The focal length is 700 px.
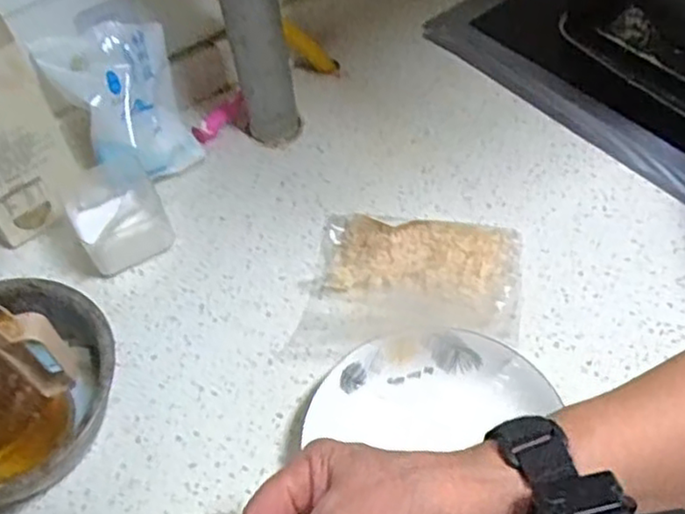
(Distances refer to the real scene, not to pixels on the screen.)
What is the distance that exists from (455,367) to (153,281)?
0.265m

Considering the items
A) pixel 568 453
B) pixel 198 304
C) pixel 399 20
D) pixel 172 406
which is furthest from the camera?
pixel 399 20

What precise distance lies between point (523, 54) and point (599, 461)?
1.802 feet

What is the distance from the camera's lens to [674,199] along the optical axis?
0.605m

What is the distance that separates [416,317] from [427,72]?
0.317 m

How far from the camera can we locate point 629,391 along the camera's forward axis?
30.7 centimetres

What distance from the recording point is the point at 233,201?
0.650 meters

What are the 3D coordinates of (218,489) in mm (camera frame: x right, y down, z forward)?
(-85, 159, 483)

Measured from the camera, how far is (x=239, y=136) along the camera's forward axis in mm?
701

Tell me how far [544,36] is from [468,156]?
190 mm

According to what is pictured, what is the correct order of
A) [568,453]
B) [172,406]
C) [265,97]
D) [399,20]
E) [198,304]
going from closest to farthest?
[568,453]
[172,406]
[198,304]
[265,97]
[399,20]

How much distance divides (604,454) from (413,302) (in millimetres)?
276

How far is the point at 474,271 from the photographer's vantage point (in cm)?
56.3

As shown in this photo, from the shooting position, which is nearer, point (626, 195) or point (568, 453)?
point (568, 453)

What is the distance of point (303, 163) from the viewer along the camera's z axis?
669mm

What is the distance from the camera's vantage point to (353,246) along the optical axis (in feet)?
1.924

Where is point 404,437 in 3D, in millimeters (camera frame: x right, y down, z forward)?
(44, 127, 496)

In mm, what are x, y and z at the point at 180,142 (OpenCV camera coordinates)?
(-151, -106, 653)

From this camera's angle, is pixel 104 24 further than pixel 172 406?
Yes

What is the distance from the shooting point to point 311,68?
29.77 inches

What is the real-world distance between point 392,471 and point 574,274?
329 millimetres

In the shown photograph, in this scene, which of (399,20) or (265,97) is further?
(399,20)

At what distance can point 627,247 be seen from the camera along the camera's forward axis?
0.580 m
